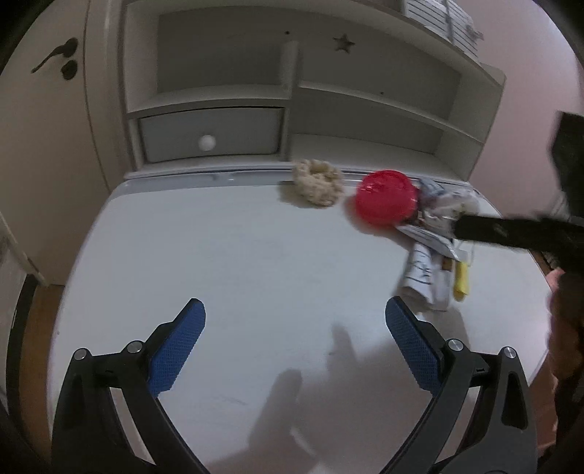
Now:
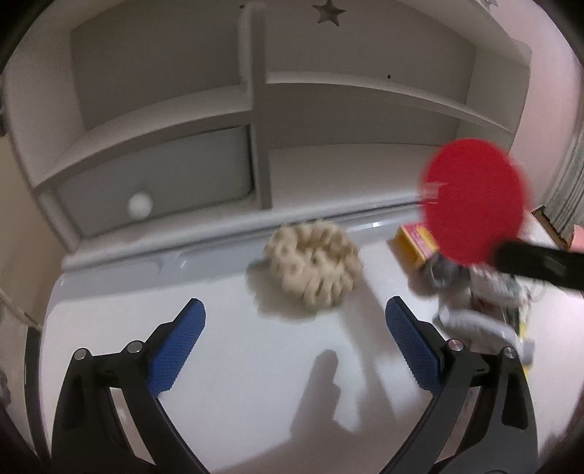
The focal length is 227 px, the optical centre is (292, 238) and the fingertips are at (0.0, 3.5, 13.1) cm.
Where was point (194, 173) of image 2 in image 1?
[244, 131]
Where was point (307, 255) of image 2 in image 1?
[312, 177]
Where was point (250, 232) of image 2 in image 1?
[277, 169]
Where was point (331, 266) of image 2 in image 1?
[328, 183]
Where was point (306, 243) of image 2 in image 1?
[312, 171]
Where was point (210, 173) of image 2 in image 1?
[254, 134]
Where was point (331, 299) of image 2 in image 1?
[324, 200]
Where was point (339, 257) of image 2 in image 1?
[330, 181]
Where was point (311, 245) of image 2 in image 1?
[315, 173]
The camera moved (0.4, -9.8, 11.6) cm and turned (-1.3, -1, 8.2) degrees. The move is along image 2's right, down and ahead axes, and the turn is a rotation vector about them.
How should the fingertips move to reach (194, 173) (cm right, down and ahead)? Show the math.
In image 1: (244, 131)
Lens distortion: too large to triangulate
Depth by eye ~ 20.2 cm
Right of the camera ~ -9.6 cm
Down from the camera ~ -6.4 cm
Offset = (right, down, depth) - fingertips = (-9.6, -6.4, 20.2) - (0.0, 3.5, 13.1) = (-9.6, -9.9, 7.1) cm
Between the fingers? no
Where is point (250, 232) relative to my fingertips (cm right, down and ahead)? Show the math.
In image 1: (277, 169)
Lens distortion: small
Corrected for the turn = (277, 169) rotated by (1.3, 1, -8.2) degrees = (271, 166)
Parallax in y = 166 - 232 = -66 px
Pixels from centre = 166 - 238 = -72 px
Depth = (focal length * move down - pixels from centre * move ahead) / parallax = (227 * (-9.8) - (-72) * 11.6) / (-66) = (-2224.6 - (-835.2)) / (-66) = -1389.4 / (-66) = 21.1 cm
Right of the camera = (x - centre x) * depth / focal length = (250 - 292) * 21.1 / 227 = -3.9 cm
Down from the camera = (y - centre y) * depth / focal length = (232 - 238) * 21.1 / 227 = -0.6 cm
Offset = (right, down, depth) - fingertips = (-3.9, -0.6, 21.1) - (0.0, 3.5, 13.1) = (-3.9, -4.1, 8.0) cm
Between the fingers? no
